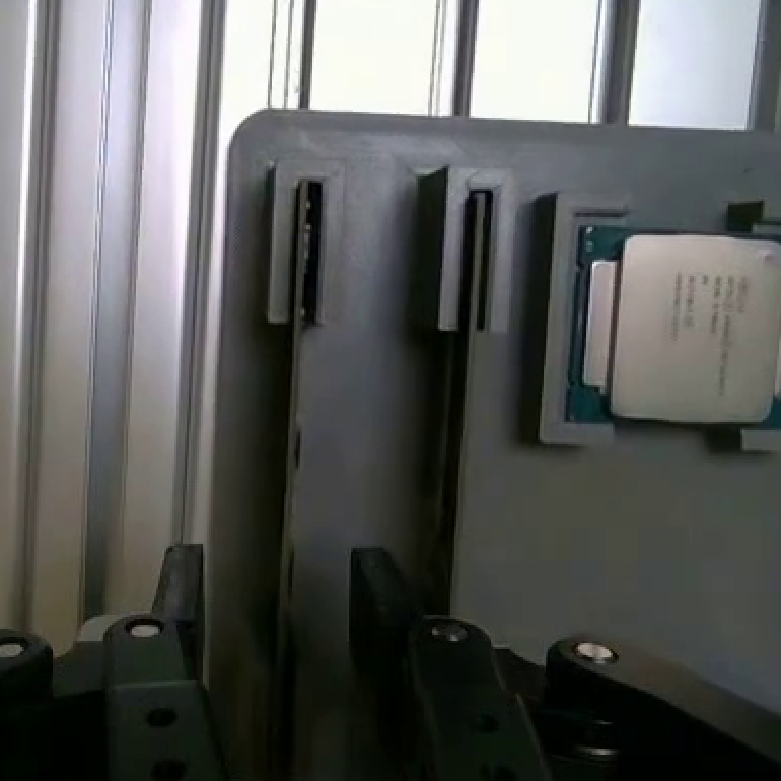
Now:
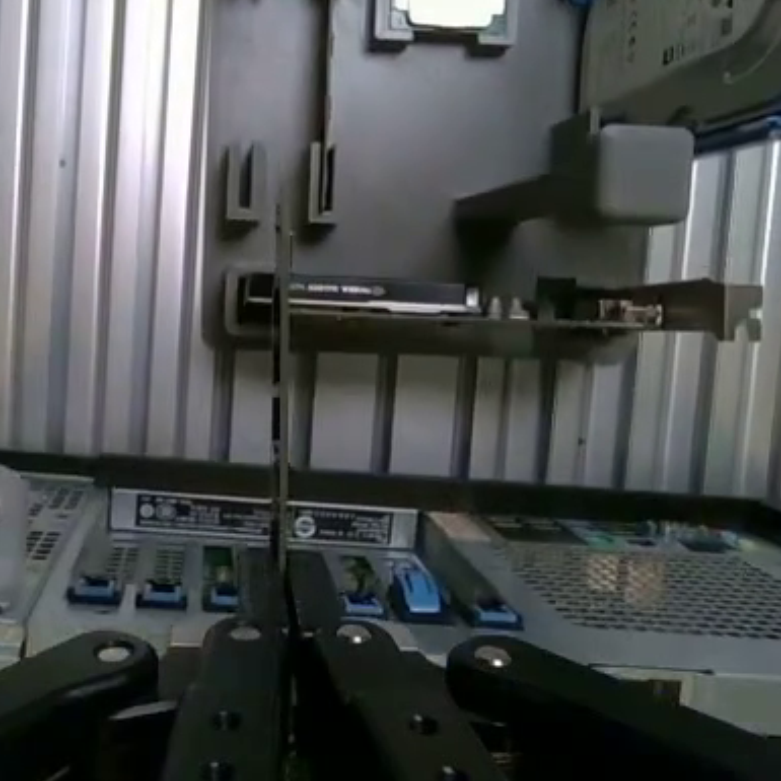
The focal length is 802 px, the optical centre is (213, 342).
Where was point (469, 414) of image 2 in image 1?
out of view
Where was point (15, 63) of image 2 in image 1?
out of view
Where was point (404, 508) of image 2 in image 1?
out of view
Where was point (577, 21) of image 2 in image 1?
out of view
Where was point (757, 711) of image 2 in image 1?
out of view
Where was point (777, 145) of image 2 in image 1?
out of view
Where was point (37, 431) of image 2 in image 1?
out of view
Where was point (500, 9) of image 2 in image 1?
out of view
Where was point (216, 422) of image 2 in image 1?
out of view
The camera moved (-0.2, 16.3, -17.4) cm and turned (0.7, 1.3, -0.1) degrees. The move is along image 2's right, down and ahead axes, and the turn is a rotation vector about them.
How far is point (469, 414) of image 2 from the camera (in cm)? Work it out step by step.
Same point in image 1: out of view, so can't triangulate
Depth ≈ 38.5 cm
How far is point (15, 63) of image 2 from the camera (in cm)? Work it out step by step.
Same point in image 1: out of view, so can't triangulate
Depth ≈ 37.0 cm
